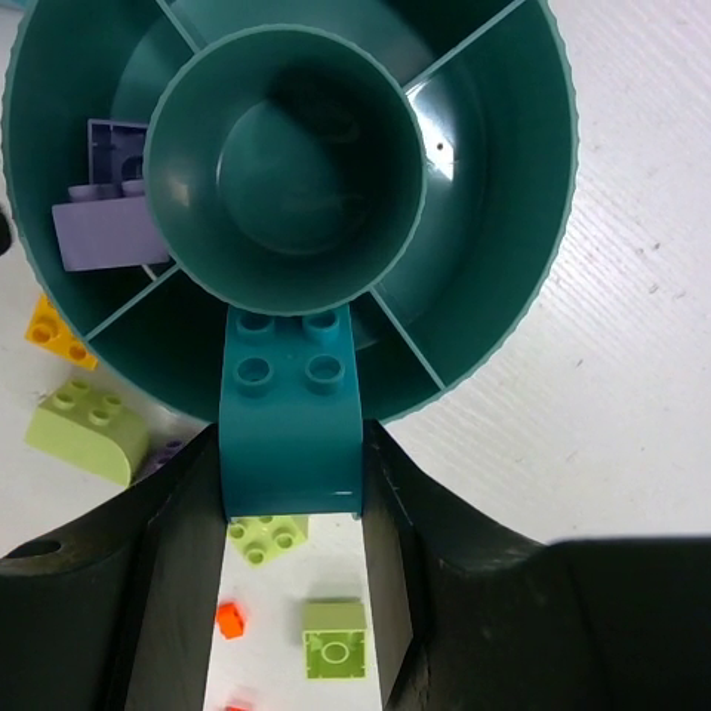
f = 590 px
To nudge the yellow brick near column 49, row 332 with the gripper, which way should the gripper head, left or right, from the camera's view?
=> left
Turning the photo upside down by spinning it 180 degrees, on which side would the yellow brick near column 49, row 332 appear, right or left?
=> right
